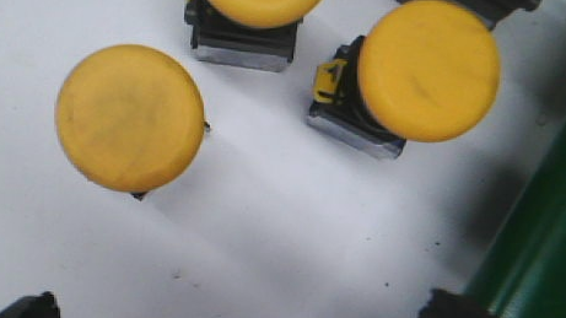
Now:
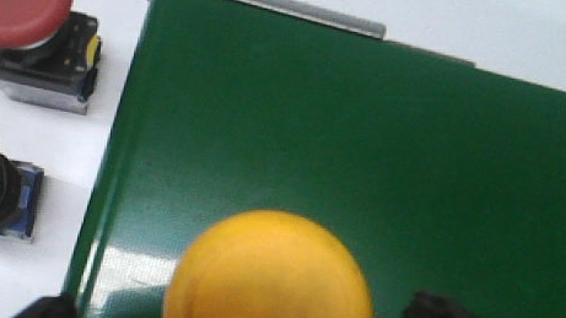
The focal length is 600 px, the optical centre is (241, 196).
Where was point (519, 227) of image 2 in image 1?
out of view
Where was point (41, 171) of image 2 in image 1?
hidden
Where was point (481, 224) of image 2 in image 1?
out of view
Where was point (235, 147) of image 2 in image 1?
out of view
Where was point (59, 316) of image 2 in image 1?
on the gripper
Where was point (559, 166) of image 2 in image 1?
out of view
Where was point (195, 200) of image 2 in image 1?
out of view
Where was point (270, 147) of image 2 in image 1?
out of view
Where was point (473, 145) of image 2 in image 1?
out of view
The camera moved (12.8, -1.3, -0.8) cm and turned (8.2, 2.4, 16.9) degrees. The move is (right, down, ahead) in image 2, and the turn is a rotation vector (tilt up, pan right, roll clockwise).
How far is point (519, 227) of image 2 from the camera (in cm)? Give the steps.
Match in image 1: out of view, so can't triangulate
Depth by eye ≈ 19.3 cm
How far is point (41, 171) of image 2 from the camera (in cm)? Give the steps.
Match in image 1: hidden, so can't triangulate
Depth by eye ≈ 23.5 cm
